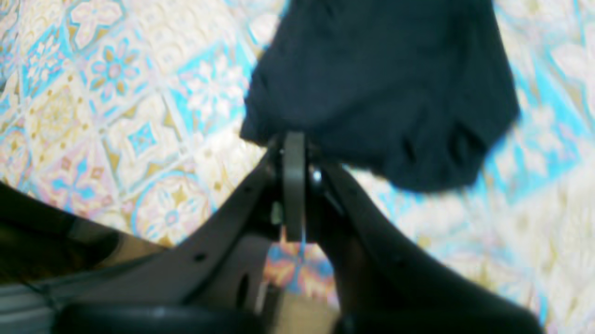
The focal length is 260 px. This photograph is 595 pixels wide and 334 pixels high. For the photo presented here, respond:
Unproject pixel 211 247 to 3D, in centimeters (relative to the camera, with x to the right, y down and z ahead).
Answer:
(-2.1, 1.9, 6.1)

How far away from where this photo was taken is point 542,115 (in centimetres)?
17.8

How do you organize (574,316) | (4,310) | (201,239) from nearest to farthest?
(201,239)
(574,316)
(4,310)

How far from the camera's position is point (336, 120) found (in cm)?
20.8

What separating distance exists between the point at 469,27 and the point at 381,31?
0.215ft

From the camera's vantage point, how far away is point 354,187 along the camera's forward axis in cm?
8.5

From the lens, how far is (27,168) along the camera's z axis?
0.900ft

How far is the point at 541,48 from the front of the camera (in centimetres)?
18.6

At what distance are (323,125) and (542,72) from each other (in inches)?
6.42

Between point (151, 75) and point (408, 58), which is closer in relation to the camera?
point (408, 58)

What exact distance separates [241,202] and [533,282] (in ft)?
0.66

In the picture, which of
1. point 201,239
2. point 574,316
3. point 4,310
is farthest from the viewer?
point 4,310

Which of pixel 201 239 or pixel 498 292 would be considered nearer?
pixel 201 239

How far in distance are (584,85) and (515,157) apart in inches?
2.77

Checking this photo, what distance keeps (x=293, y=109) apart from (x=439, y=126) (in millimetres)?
115

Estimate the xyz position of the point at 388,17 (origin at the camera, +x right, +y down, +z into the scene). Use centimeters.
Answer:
(7.5, -12.5, 21.1)

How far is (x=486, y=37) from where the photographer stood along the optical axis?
7.62 inches

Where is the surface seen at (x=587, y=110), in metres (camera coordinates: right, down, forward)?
(0.200, -0.039, 0.172)

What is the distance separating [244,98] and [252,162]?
6.0 centimetres

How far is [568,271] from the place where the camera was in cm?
16.1

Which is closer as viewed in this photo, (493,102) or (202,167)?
(493,102)

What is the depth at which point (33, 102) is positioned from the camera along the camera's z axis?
28.6 centimetres

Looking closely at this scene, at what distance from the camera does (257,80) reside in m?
0.23
